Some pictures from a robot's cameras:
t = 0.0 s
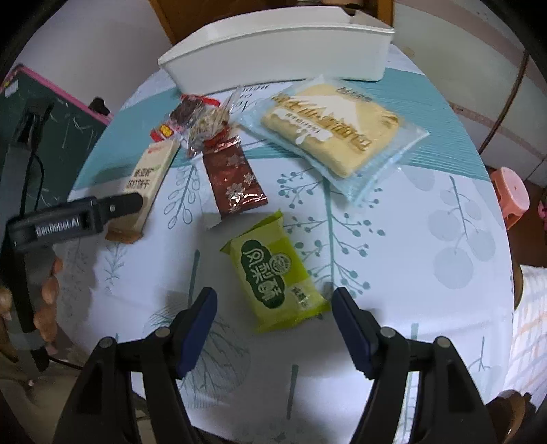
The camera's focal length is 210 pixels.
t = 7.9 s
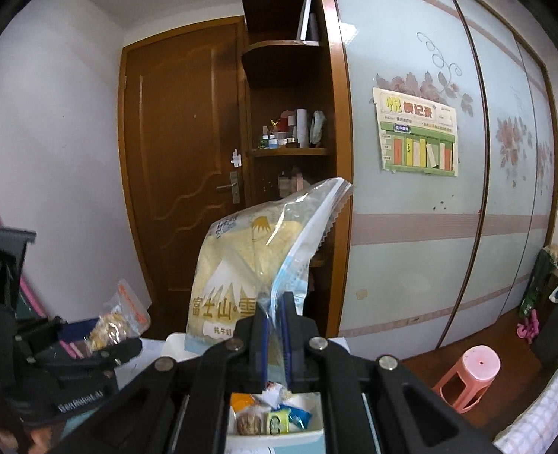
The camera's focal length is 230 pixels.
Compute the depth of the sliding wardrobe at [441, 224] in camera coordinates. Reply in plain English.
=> Measured from the camera, the sliding wardrobe at [441, 224] is 30.9 in away.
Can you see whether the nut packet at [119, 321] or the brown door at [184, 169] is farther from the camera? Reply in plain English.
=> Out of the nut packet at [119, 321] and the brown door at [184, 169], the one further from the camera is the brown door.
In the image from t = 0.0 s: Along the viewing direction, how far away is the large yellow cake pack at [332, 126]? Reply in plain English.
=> Relative to the camera, the large yellow cake pack at [332, 126] sits at a depth of 5.6 in.
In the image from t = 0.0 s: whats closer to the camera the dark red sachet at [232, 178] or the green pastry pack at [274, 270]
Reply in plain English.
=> Of the green pastry pack at [274, 270] and the dark red sachet at [232, 178], the one nearer the lens is the green pastry pack.
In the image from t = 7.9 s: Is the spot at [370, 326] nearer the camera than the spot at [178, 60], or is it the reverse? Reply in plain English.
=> In the depth comparison of the spot at [370, 326] and the spot at [178, 60], the closer one is the spot at [370, 326].
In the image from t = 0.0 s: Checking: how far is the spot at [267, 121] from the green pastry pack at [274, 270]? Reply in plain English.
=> A string stretched from the spot at [267, 121] to the green pastry pack at [274, 270] would measure 5.2 in.
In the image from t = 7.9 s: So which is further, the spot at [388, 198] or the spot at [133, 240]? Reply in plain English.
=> When the spot at [388, 198] and the spot at [133, 240] are compared by camera distance, the farther is the spot at [133, 240].
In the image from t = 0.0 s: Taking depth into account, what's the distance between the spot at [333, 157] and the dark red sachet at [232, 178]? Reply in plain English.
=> distance from the spot at [333, 157] to the dark red sachet at [232, 178] is roughly 3.1 in
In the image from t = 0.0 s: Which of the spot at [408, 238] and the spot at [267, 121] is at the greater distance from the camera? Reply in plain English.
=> For the spot at [408, 238] versus the spot at [267, 121], the deeper object is the spot at [267, 121].
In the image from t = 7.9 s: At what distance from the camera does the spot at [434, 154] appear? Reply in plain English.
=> The picture puts the spot at [434, 154] at a depth of 27.2 in.
